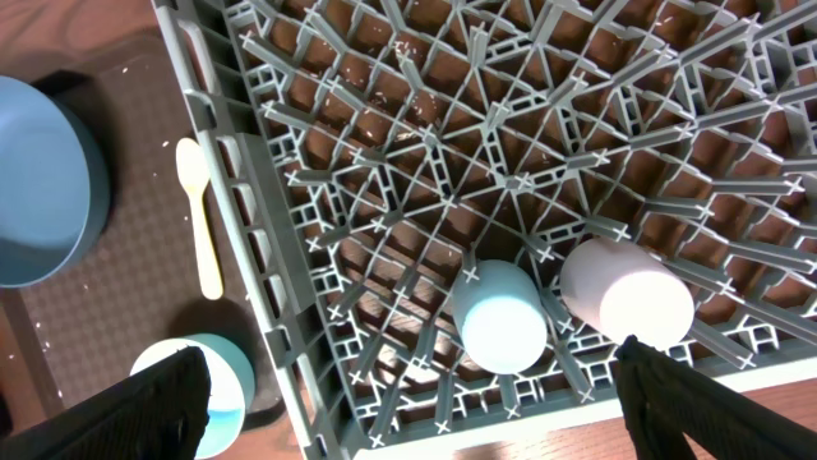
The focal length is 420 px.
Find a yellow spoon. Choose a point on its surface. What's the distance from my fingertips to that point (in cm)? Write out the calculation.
Where the fingertips would meet: at (403, 380), depth ≈ 9.5 cm
Yellow spoon: at (192, 164), depth ≈ 40.4 cm
Forward = object depth − fingertip depth = 40.4 − 9.5 = 30.9 cm
Right of the fingertips ≈ -20.8 cm
Down from the fingertips ≈ -9.7 cm
Distance = √(forward² + right² + down²) = √(30.9² + (-20.8)² + (-9.7)²) = 38.5 cm
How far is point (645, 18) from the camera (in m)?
0.34
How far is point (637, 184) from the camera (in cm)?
35.5
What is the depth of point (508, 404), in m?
0.31
